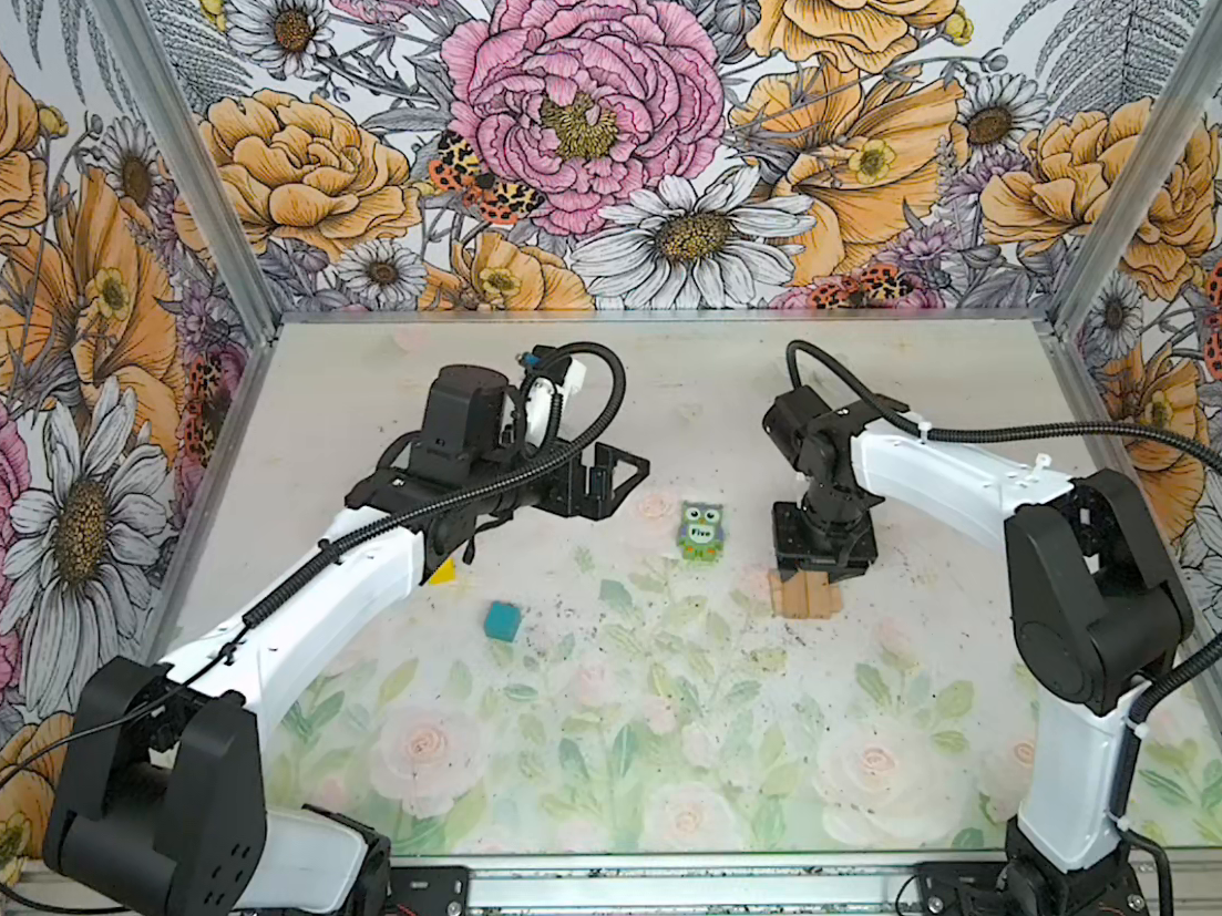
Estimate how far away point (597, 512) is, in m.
0.735
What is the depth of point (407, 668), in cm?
90.4
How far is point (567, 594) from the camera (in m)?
0.959
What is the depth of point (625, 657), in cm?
91.3
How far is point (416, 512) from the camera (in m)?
0.566
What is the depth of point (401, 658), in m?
0.909
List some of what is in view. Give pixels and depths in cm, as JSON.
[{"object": "teal small cube", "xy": [501, 618], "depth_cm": 94.1}, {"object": "green owl number toy", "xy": [699, 528], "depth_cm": 99.6}]
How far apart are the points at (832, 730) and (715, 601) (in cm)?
18.2
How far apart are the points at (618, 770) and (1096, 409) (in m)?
0.838
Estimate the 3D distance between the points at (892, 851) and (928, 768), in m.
0.092
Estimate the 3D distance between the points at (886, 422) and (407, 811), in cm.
58.4
